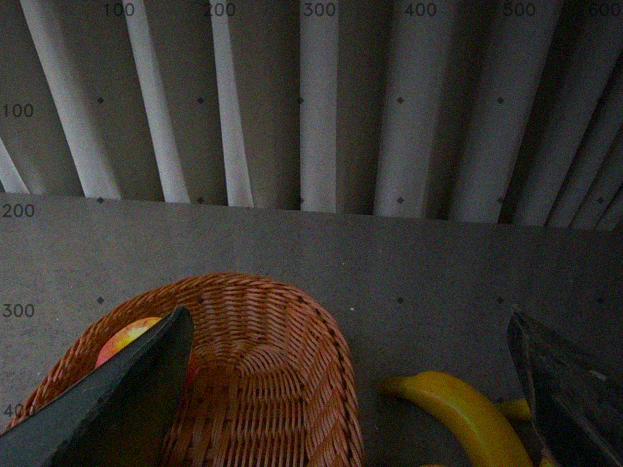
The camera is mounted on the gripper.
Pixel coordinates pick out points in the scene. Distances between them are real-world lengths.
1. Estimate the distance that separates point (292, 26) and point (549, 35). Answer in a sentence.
It's about 34.2 cm.
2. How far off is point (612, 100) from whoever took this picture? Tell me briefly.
Somewhere near 52.3 cm.
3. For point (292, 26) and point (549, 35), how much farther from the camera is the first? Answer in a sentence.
Point (292, 26) is farther by 8.4 cm.
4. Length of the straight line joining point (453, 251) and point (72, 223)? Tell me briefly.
62.4 cm or so.
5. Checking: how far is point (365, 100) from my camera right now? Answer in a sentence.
I'd estimate 59.9 cm.
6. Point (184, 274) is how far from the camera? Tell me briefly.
Approximately 52.8 cm.
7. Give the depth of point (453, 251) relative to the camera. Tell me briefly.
Maybe 58.3 cm.
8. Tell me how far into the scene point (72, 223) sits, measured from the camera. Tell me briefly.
Around 65.4 cm.
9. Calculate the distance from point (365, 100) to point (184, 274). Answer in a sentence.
It's about 37.4 cm.
